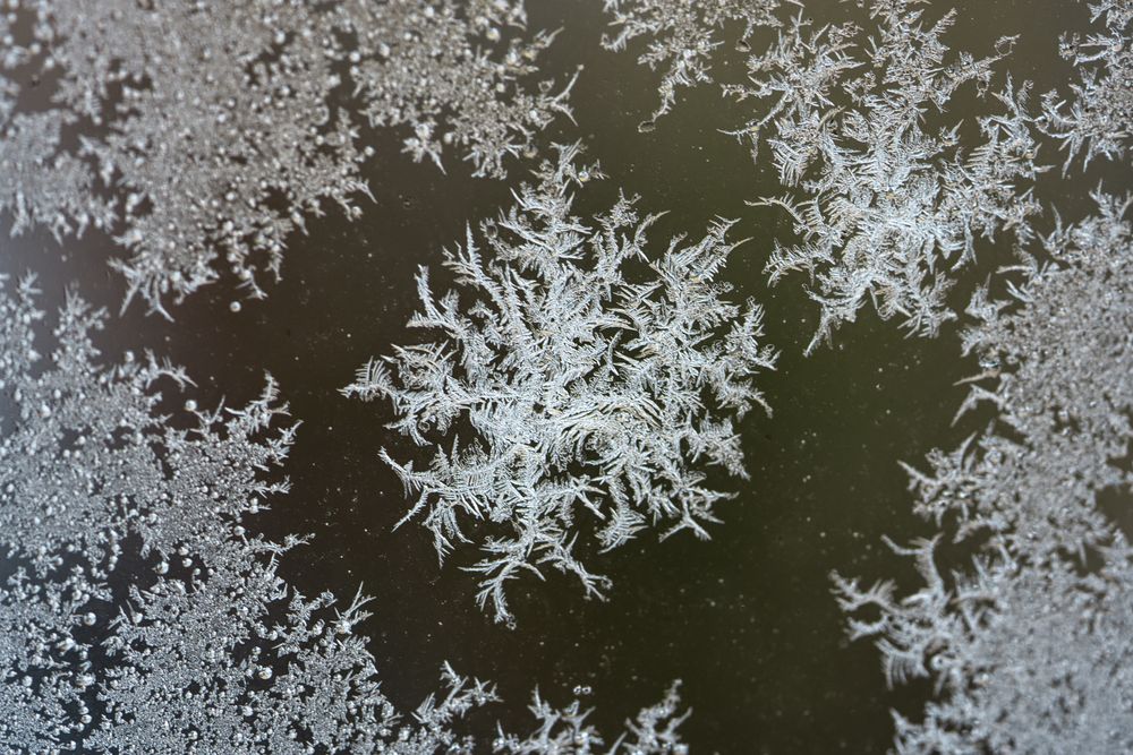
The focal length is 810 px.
(1) What's the range from the camera to the ice crystal located at [571, 386]? Tell me briefly.
Solution: Roughly 2.2 in.
(2) Camera distance of the surface at [934, 129]? Tell me briefly.
Solution: Maybe 2.2 in.
(3) I'm wondering how far the ice crystal located at [571, 386] is from the surface at [721, 333]. Tell me briefly.
Solution: About 0.4 in apart.
(4) How far away does the surface at [1002, 277] sit from the point where this was shot? Tell me briefly.
Solution: The surface at [1002, 277] sits about 2.2 in away.
